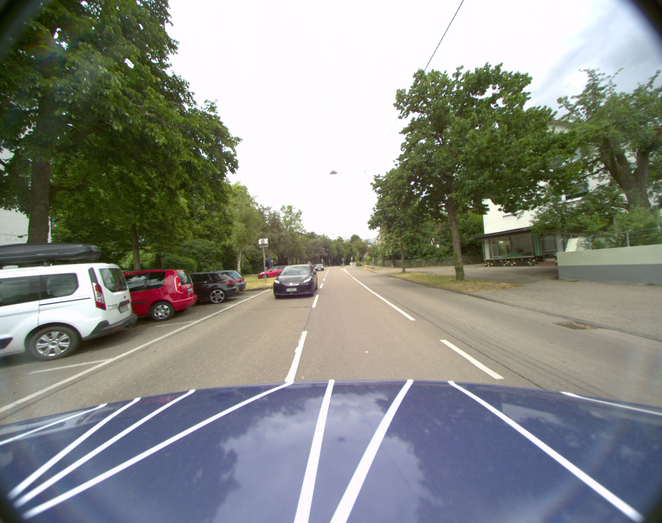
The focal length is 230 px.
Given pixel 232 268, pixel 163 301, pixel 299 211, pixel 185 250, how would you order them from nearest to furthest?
pixel 163 301 → pixel 185 250 → pixel 232 268 → pixel 299 211

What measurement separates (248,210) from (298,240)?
3407cm

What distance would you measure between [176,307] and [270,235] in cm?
2563

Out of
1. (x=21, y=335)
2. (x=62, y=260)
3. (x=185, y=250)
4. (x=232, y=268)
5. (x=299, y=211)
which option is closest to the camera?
(x=21, y=335)

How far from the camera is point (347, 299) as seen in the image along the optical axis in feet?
33.5

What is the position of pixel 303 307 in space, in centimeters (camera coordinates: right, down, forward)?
(-109, 165, 889)

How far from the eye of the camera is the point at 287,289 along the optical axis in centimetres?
1007

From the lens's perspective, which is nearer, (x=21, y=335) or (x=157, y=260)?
(x=21, y=335)

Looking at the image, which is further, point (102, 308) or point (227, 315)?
point (227, 315)

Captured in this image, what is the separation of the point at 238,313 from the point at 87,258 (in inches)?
170

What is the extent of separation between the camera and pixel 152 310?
7.13 meters

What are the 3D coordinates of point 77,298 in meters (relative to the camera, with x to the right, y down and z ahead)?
(-4.94, 0.67, 4.49)

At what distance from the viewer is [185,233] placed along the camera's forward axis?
68.5 feet

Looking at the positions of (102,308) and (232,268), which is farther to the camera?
(232,268)

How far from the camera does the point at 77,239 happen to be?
3107 centimetres

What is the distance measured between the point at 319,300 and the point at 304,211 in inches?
1903

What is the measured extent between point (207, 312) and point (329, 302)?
15.5 feet

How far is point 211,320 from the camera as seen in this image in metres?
7.48

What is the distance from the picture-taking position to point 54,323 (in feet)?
14.1

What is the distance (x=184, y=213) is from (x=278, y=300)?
621 inches

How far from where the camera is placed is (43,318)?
426cm

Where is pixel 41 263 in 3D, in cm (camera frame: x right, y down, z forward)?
(-560, -2, 447)

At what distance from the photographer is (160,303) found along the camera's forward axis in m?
7.03
